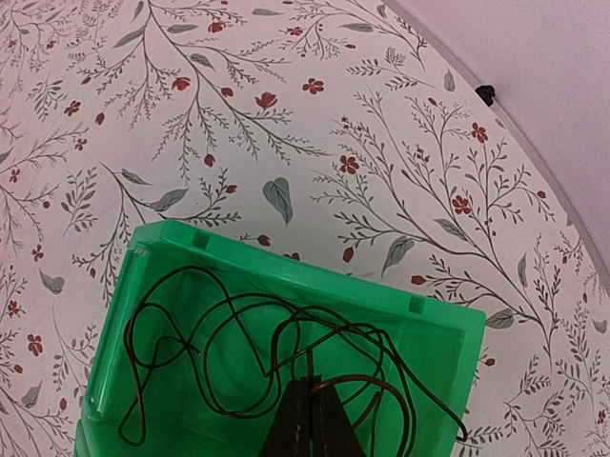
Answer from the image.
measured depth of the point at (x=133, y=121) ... 222mm
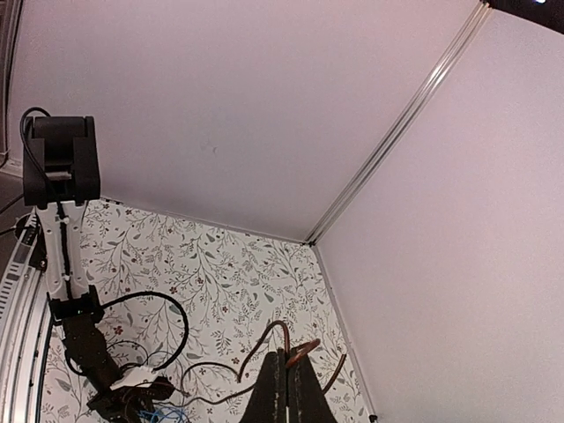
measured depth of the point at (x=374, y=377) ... 673mm
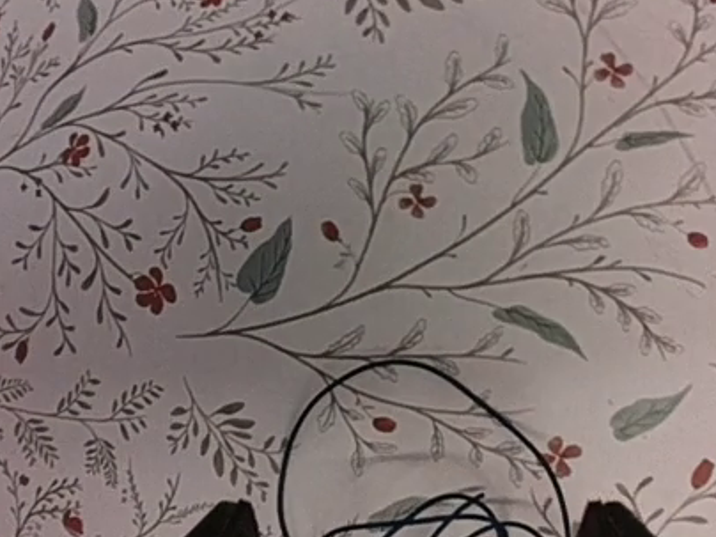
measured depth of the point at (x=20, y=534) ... 246mm
